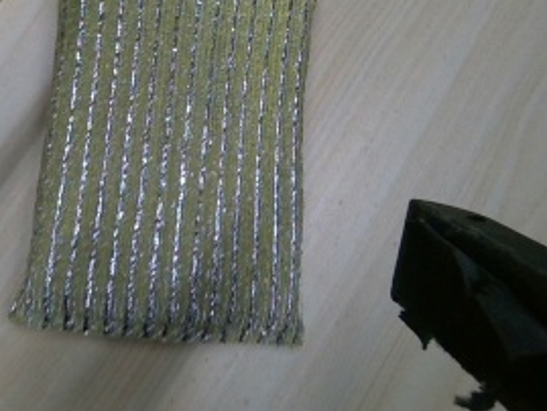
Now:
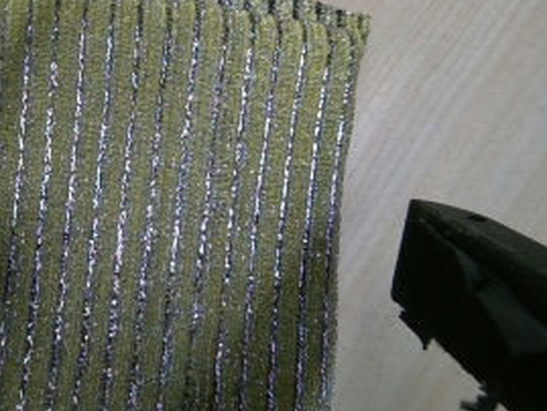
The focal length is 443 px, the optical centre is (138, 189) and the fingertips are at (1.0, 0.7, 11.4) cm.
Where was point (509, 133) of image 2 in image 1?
[423, 73]
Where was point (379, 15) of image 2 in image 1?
out of view
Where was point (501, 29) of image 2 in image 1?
[413, 1]
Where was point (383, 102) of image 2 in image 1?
[331, 50]
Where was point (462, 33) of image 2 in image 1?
[387, 3]
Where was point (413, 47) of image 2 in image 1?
[352, 12]
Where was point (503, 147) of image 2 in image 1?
[419, 83]
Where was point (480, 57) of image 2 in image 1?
[400, 21]
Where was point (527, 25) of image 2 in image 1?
out of view
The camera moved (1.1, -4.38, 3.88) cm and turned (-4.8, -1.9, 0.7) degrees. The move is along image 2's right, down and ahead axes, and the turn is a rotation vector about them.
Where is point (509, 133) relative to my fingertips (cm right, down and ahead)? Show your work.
Same point in image 1: (423, 73)
Lens distortion: small
Corrected for the turn = (423, 73) rotated by (4.8, 1.9, -0.7) degrees = (451, 25)
Disparity in y = 25 - 133 = -108 px
Pixels from centre = 25 - 189 = -164 px
Depth = (focal length · move down - pixels from centre · move ahead) / disparity = (443 · (-4.38) - (-164) · 3.88) / (-108) = (-1940.34 - (-636.32)) / (-108) = -1304.02 / (-108) = 12.1 cm
Right of the camera ≈ 10.3 cm
Down from the camera ≈ -1.5 cm
Offset = (right, down, depth) - fingertips = (10.3, -1.5, 12.1) - (1.0, 0.7, 11.4) = (9.3, -2.2, 0.7) cm
Between the fingers? no
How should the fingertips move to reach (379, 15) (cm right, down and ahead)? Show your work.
Same point in image 1: out of view, so can't triangulate
Estimated depth ≈ 12.1 cm
Right of the camera = (x - centre x) · depth / focal length = (379 - 138) · 12.1 / 443 = 6.6 cm
Down from the camera = (y - centre y) · depth / focal length = (15 - 189) · 12.1 / 443 = -4.8 cm
Offset = (right, down, depth) - fingertips = (6.6, -4.8, 12.1) - (1.0, 0.7, 11.4) = (5.6, -5.5, 0.7) cm
Between the fingers? no
